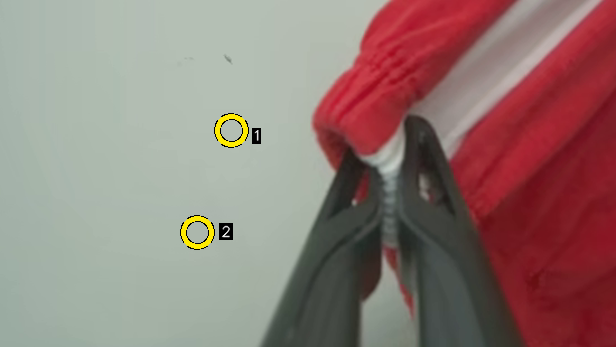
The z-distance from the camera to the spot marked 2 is 506 mm.
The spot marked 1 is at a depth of 485 mm.
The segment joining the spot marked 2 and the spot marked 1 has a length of 96 mm.
